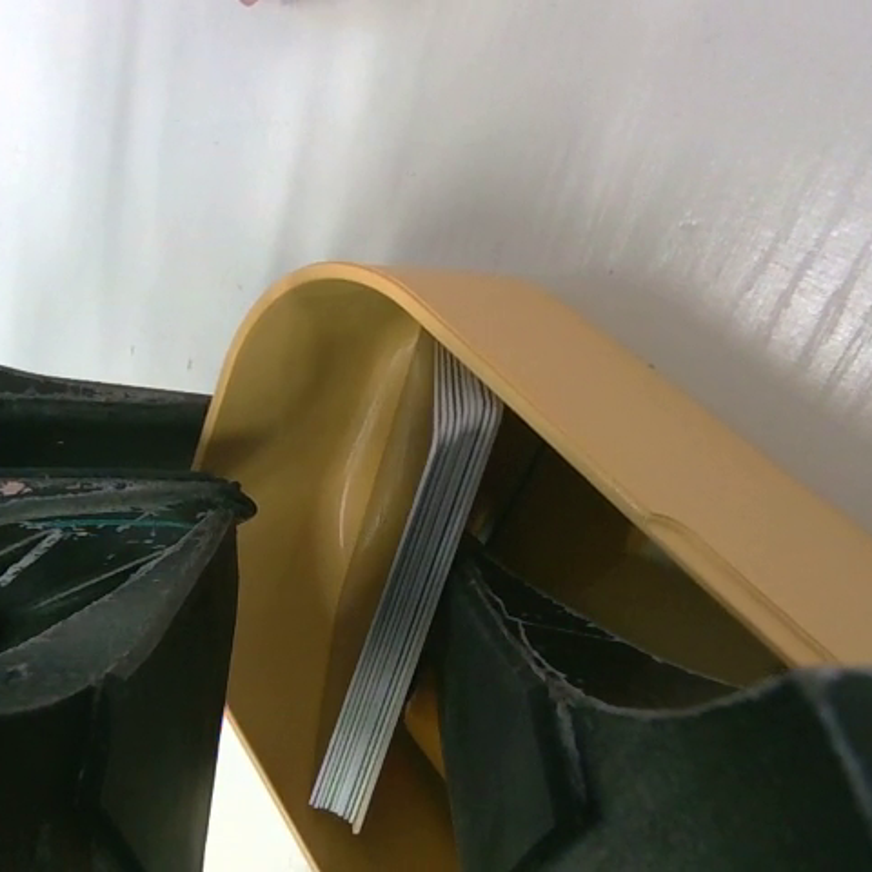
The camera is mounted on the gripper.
* **lateral correction for the tan tray at (653,480):** Right by 1.5 inches
